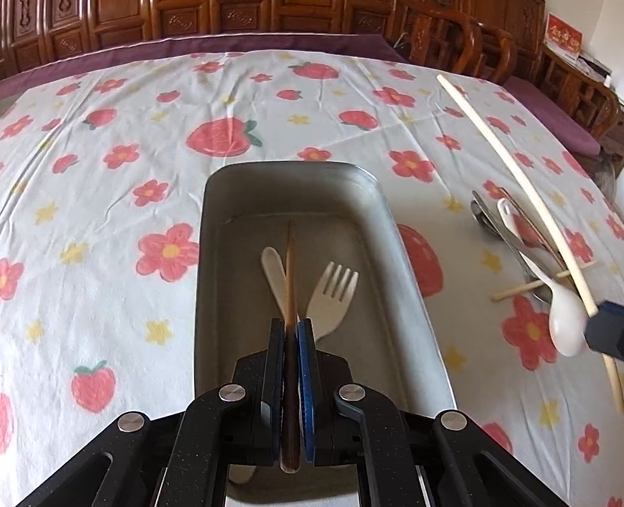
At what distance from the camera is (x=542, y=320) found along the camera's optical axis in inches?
9.29

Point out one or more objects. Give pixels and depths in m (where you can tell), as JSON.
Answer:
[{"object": "metal tray", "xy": [212, 258]}, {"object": "pale fork", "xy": [334, 295], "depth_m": 0.213}, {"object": "dark wooden chopstick", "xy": [290, 269]}]

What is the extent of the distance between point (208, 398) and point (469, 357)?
0.20 meters

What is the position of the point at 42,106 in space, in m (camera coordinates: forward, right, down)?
(0.369, -0.455, -0.250)

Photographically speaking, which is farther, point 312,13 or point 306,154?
point 312,13

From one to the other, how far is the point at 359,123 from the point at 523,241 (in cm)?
23.7

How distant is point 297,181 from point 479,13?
4.671 ft

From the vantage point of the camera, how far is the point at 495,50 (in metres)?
0.72

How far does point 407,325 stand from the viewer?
0.617 ft

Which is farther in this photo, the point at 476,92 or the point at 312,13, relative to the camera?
the point at 312,13

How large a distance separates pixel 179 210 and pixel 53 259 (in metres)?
0.12

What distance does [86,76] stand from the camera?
1.440 feet

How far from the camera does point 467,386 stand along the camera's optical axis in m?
0.20

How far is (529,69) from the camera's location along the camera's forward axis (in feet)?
3.71

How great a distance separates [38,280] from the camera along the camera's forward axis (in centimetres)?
19.8

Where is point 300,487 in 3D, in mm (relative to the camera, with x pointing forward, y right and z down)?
(148, -4, 130)

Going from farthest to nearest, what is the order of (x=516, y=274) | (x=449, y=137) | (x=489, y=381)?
(x=449, y=137)
(x=516, y=274)
(x=489, y=381)

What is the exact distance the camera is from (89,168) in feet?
0.93
